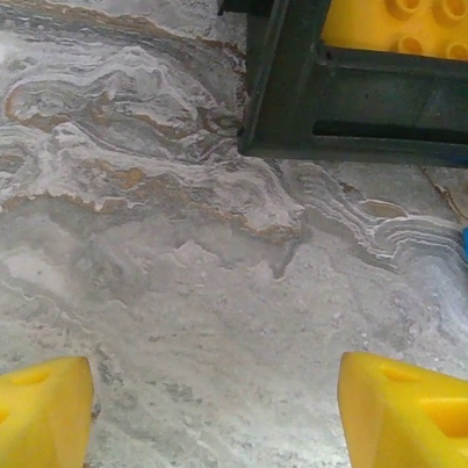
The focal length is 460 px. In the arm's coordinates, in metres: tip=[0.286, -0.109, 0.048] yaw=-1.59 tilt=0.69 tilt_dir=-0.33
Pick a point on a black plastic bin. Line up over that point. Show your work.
Black plastic bin: at (323, 102)
Where the gripper would land: (182, 359)
Error right in the picture ≈ 0.024 m
Error up in the picture ≈ 0.059 m
Picture right, in the arm's axes = (cos(yaw), sin(yaw)) = (cos(-1.59), sin(-1.59)) = (-0.019, -1.000)
Picture up, in the arm's axes = (-sin(yaw), cos(yaw)) = (1.000, -0.019)
Move = error right × picture right + error up × picture up = 0.024 × (-0.019, -1.000) + 0.059 × (1.000, -0.019) = (0.059, -0.025) m
Target = tip + move = (0.286, -0.109) + (0.059, -0.025) = (0.345, -0.134) m
Distance to move = √(0.059² + (-0.025)²) = 0.064 m
Lined up already (within 0.02 m)? 0.064 ≥ 0.02, so no
